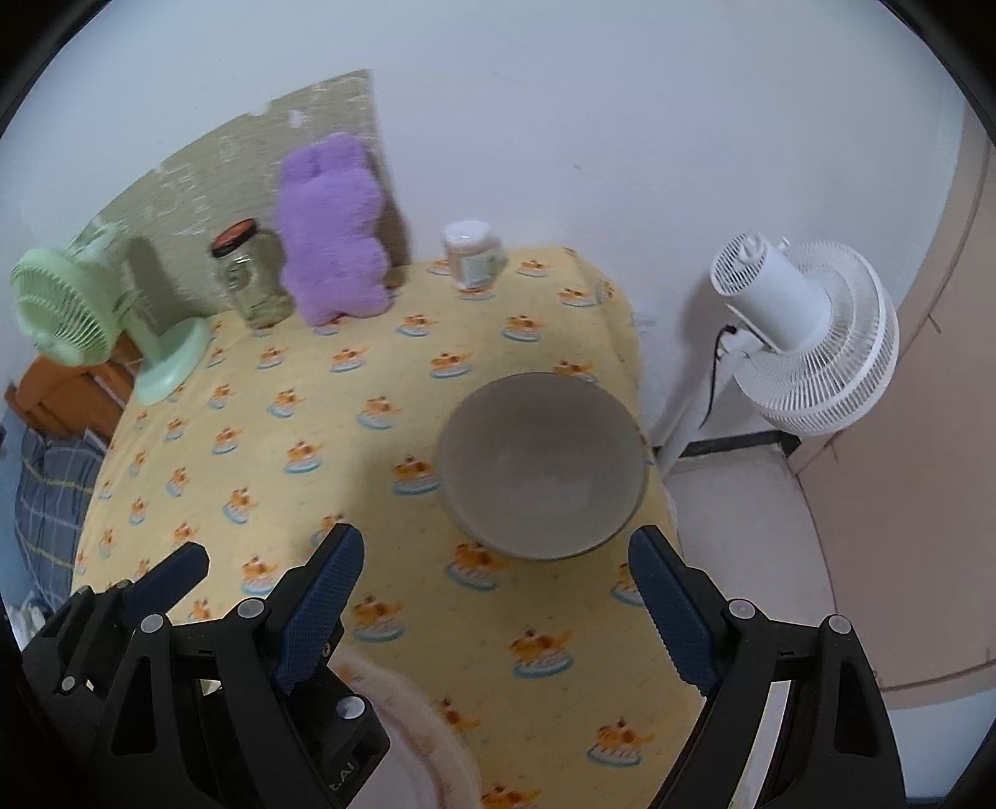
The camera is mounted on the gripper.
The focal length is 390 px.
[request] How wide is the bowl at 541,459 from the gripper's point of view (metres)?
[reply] 0.123 metres
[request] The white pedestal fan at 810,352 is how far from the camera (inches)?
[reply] 14.0 inches
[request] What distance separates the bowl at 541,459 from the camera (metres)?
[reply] 0.262 metres
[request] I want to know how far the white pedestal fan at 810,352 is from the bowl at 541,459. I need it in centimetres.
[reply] 39.3 centimetres
